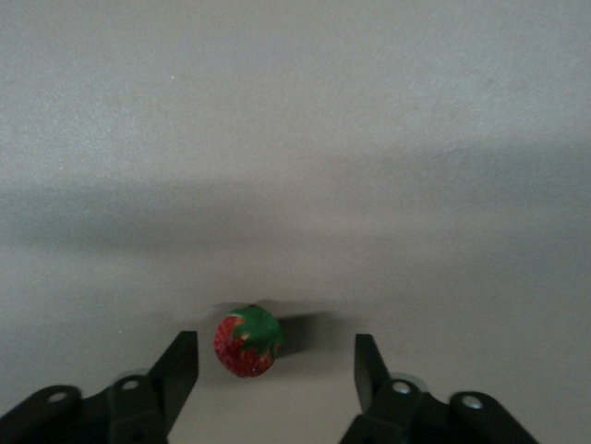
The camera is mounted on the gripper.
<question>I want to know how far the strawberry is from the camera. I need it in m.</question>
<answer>0.159 m.</answer>
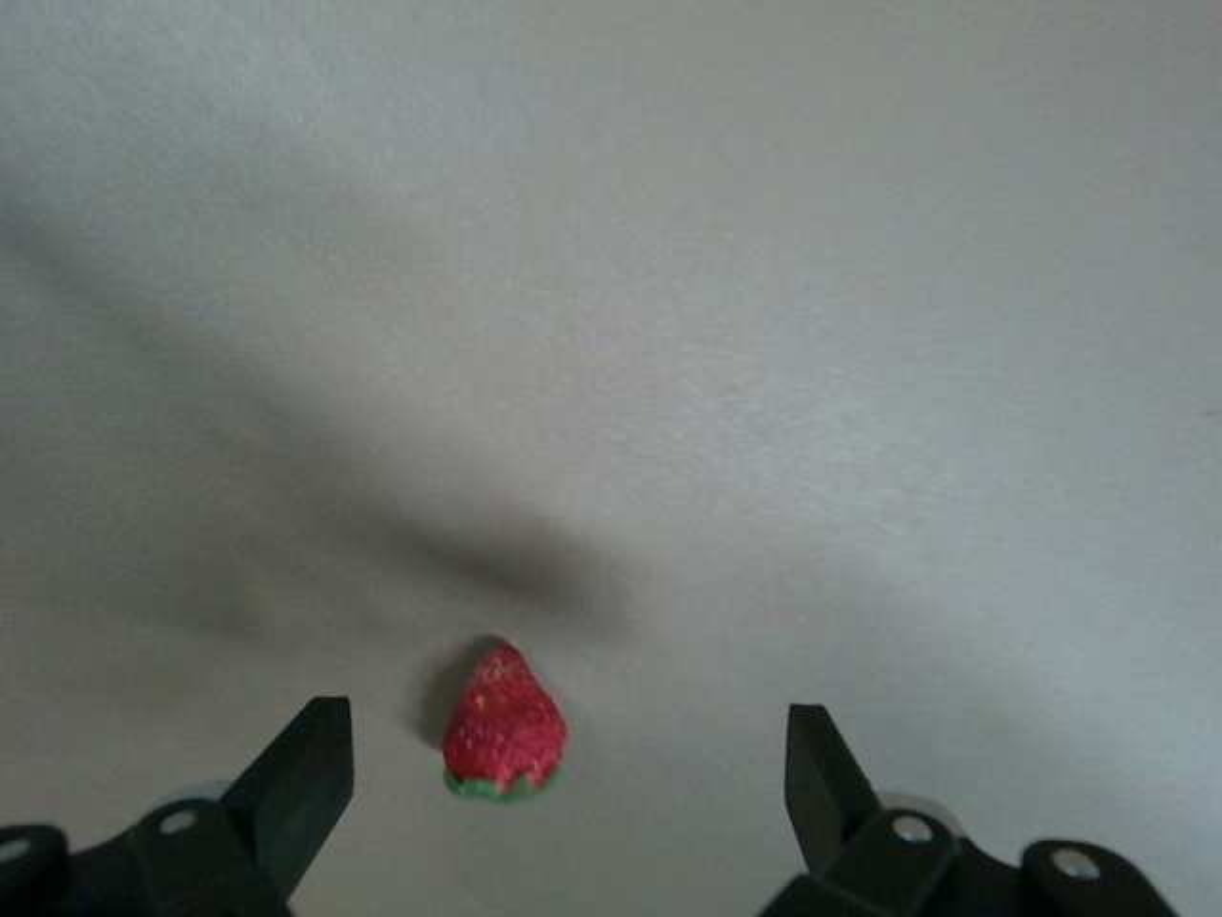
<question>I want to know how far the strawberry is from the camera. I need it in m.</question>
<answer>0.162 m.</answer>
